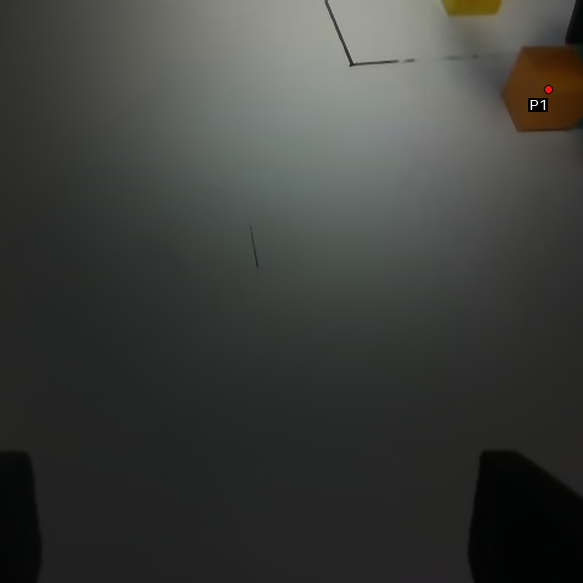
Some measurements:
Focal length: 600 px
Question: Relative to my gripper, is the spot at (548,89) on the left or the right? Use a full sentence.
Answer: With the gripper as reference, the spot at (548,89) sits to the right.

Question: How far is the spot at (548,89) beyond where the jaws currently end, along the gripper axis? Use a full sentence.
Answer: Along where the gripper points, the separation between its tips and the spot at (548,89) is 0.328 m.

